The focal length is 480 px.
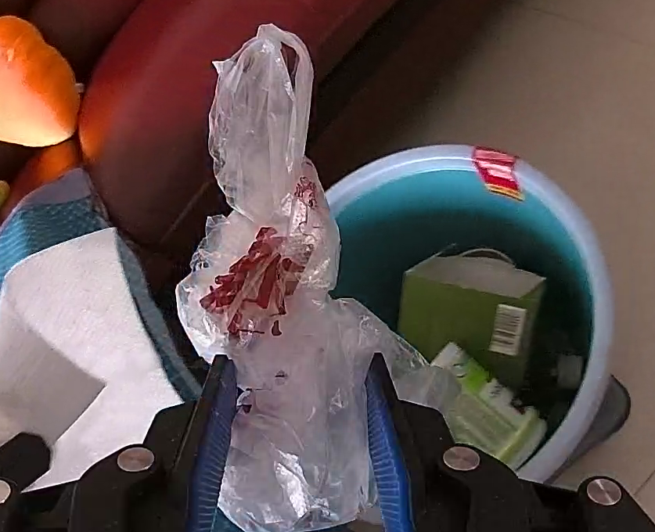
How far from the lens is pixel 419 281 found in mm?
328

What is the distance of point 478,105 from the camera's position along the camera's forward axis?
2.692ft

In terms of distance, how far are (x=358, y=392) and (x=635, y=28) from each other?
92.7cm

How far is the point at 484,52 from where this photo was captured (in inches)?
33.64

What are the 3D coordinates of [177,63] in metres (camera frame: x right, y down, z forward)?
(-0.207, -0.282, 0.607)

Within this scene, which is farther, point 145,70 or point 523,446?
point 145,70

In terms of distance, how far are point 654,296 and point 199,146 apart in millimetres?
642

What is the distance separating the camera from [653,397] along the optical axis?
506mm

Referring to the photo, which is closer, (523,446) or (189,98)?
(523,446)

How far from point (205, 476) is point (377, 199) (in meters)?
0.278

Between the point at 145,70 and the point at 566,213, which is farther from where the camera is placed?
the point at 145,70

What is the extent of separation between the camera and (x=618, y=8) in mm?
713

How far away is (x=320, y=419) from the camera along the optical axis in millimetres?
115

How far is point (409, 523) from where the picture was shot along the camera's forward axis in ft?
0.220

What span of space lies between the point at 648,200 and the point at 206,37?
0.675 metres

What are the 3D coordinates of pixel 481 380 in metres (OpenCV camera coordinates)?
(0.096, 0.071, 0.282)

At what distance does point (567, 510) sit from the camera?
0.223 ft

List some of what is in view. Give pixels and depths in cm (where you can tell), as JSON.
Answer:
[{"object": "green box", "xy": [470, 308], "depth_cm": 31.1}, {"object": "crumpled clear plastic bag", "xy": [282, 277]}]
